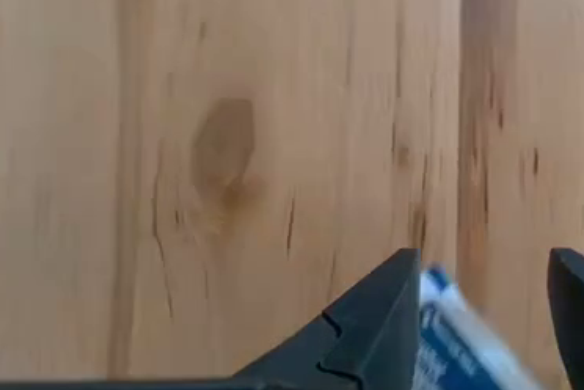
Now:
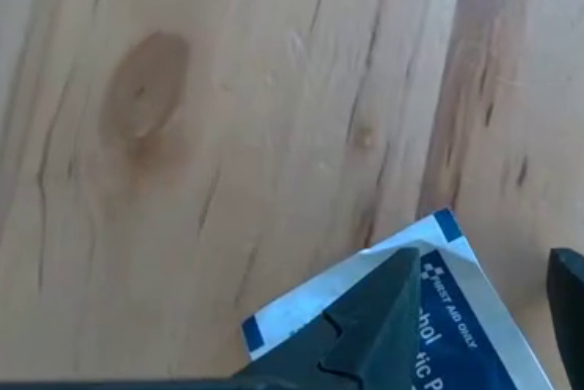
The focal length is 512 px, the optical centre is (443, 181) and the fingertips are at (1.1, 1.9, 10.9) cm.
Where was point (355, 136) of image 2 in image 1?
[398, 156]
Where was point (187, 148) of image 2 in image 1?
[266, 187]
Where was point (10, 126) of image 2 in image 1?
[123, 193]
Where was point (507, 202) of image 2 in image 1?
[527, 188]
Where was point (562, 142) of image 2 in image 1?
[563, 132]
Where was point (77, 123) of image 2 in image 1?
[175, 181]
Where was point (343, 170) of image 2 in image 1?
[393, 185]
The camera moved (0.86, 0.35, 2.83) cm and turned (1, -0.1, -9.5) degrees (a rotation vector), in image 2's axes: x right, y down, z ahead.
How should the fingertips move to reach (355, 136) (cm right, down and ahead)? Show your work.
Match in image 1: (398, 156)
Lens distortion: small
Without the rotation = (398, 156) rotated by (-1, 0.1, 9.5) degrees = (403, 158)
Shift in x = 403 - 355 = 48 px
Pixels from centre = 403 - 443 = -40 px
Depth = (focal length * move right - pixels from centre * move ahead) / shift = (512 * 0.86 - (-40) * 2.83) / 48 = (440.32 - (-113.2)) / 48 = 553.52 / 48 = 11.5 cm
Right of the camera = (x - centre x) * depth / focal length = (355 - 443) * 11.5 / 512 = -2.0 cm
Down from the camera = (y - centre y) * depth / focal length = (136 - 181) * 11.5 / 512 = -1.0 cm
From the fingertips = (right, down, depth) - fingertips = (-2.0, -1.0, 11.5) - (1.1, 1.9, 10.9) = (-3.1, -2.9, 0.6) cm
Between the fingers? no
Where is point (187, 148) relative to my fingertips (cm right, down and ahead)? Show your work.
Match in image 1: (266, 187)
Lens distortion: small
Without the rotation = (266, 187) rotated by (-1, 0.1, 9.5) degrees = (268, 167)
Shift in x = 268 - 187 = 81 px
Pixels from centre = 268 - 443 = -175 px
Depth = (focal length * move right - pixels from centre * move ahead) / shift = (512 * 0.86 - (-175) * 2.83) / 81 = (440.32 - (-495.25)) / 81 = 935.57 / 81 = 11.6 cm
Right of the camera = (x - centre x) * depth / focal length = (187 - 443) * 11.6 / 512 = -5.8 cm
Down from the camera = (y - centre y) * depth / focal length = (148 - 181) * 11.6 / 512 = -0.7 cm
From the fingertips = (right, down, depth) - fingertips = (-5.8, -0.7, 11.6) - (1.1, 1.9, 10.9) = (-6.9, -2.6, 0.7) cm
Between the fingers? no
